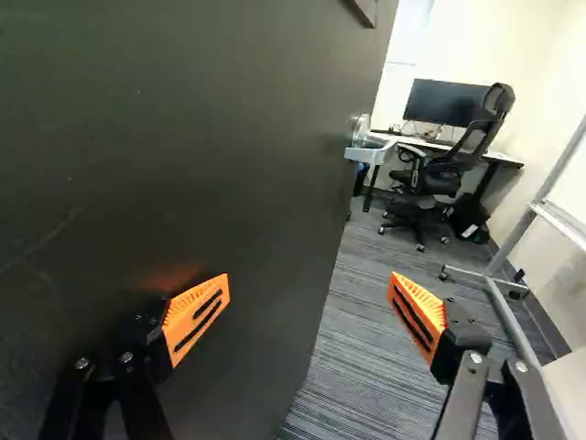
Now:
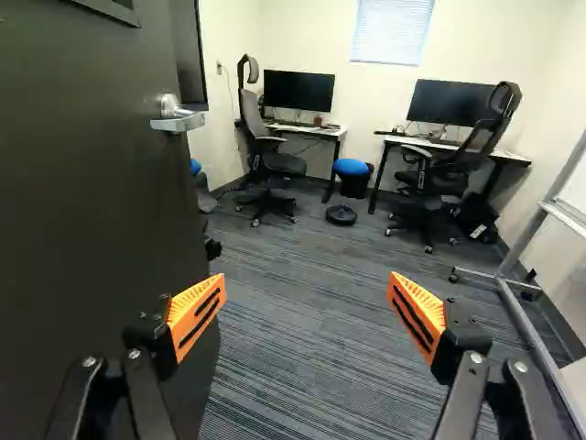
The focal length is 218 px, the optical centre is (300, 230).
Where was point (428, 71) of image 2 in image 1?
[424, 70]
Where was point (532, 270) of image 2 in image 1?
[520, 270]
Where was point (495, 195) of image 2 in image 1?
[487, 196]
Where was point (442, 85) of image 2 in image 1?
[438, 85]
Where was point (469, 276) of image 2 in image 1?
[458, 274]
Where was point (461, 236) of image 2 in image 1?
[453, 236]
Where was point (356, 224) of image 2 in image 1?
[350, 221]
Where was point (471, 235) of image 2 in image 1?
[462, 234]
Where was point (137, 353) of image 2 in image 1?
on the gripper
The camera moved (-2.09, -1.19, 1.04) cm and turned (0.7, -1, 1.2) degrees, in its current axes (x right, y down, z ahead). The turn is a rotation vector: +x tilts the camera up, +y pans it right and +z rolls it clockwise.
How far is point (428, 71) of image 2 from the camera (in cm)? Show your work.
In image 1: (424, 70)
Lens distortion: small
With the camera's turn undone = (424, 70) rotated by (-0.7, 1, -1.2) degrees = (425, 70)
Parallax in x = 425 − 428 = -3 px, too small to triangulate
Depth by eye ≈ 214.8 cm
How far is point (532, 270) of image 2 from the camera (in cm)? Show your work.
In image 1: (520, 270)
Lens distortion: small
With the camera's turn undone = (520, 270) rotated by (-0.7, 1, -1.2) degrees = (529, 269)
Parallax in x = 529 − 532 = -3 px, too small to triangulate
Depth by eye ≈ 153.5 cm
